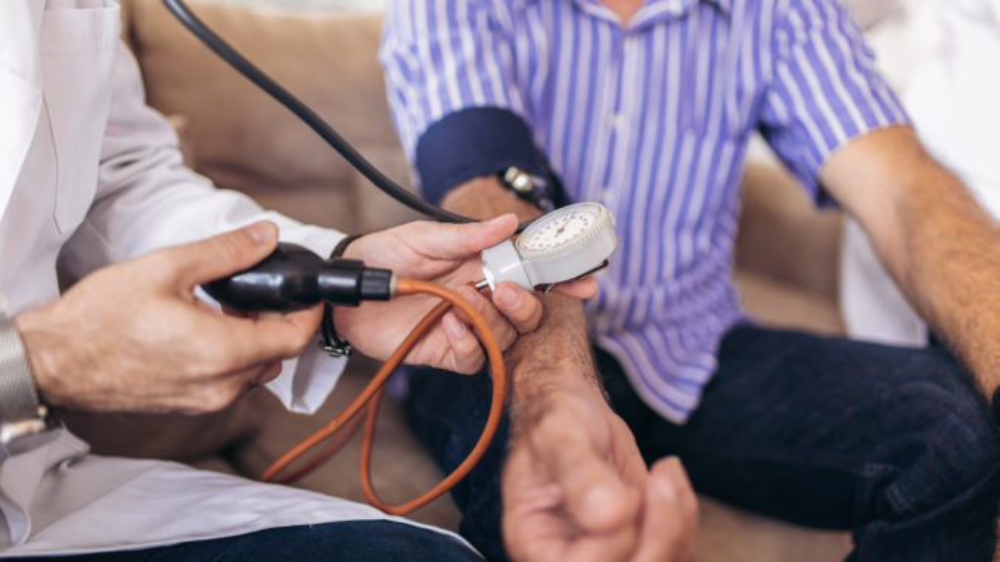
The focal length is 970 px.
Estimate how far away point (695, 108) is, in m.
1.215
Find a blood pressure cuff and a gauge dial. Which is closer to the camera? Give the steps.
Blood pressure cuff: at (480, 152), depth ≈ 100.4 cm
Gauge dial: at (553, 248), depth ≈ 74.4 cm
Depths: 74.4 < 100.4
Answer: gauge dial
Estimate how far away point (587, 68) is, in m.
1.173
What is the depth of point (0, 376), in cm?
67.5
